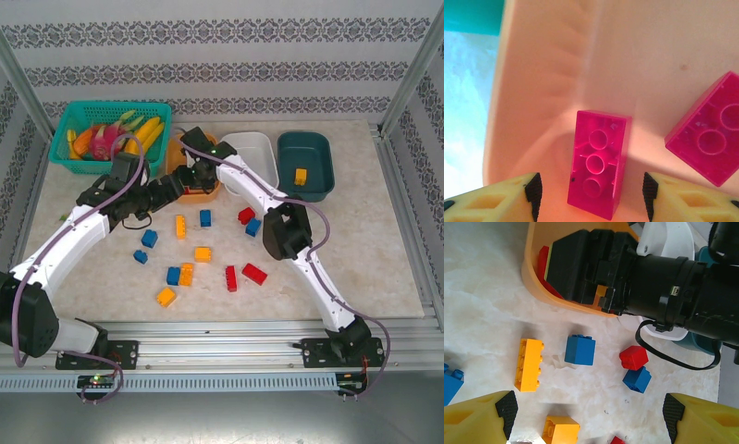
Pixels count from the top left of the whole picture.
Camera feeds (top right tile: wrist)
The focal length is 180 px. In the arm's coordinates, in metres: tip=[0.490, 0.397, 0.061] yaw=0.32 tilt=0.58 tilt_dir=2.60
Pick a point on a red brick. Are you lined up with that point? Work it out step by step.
Red brick: pixel (598, 162)
Going straight down, the gripper lands at: (605, 169)
Gap right in the picture ≈ -0.005 m
Gap up in the picture ≈ 0.004 m
Picture right, in the arm's axes = (cos(yaw), sin(yaw)) = (cos(0.32), sin(0.32)) = (0.949, 0.315)
Picture up, in the arm's axes = (-sin(yaw), cos(yaw)) = (-0.315, 0.949)
Move = gap right × picture right + gap up × picture up = -0.005 × (0.949, 0.315) + 0.004 × (-0.315, 0.949) = (-0.006, 0.002) m
Goal = tip + move = (0.490, 0.397) + (-0.006, 0.002) = (0.484, 0.399) m
Length of the move = √((-0.006)² + 0.002²) = 0.006 m
Lined up (within 0.02 m)? 0.006 < 0.02, so yes
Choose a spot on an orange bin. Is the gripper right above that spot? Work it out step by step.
Orange bin: pixel (536, 69)
Going straight down, the gripper lands at: (605, 169)
Gap right in the picture ≈ -0.035 m
Gap up in the picture ≈ 0.060 m
Picture right, in the arm's axes = (cos(yaw), sin(yaw)) = (cos(0.32), sin(0.32)) = (0.949, 0.315)
Picture up, in the arm's axes = (-sin(yaw), cos(yaw)) = (-0.315, 0.949)
Move = gap right × picture right + gap up × picture up = -0.035 × (0.949, 0.315) + 0.060 × (-0.315, 0.949) = (-0.052, 0.046) m
Goal = tip + move = (0.490, 0.397) + (-0.052, 0.046) = (0.438, 0.443) m
Length of the move = √((-0.052)² + 0.046²) = 0.069 m
Lined up (within 0.02 m)? 0.069 ≥ 0.02, so no
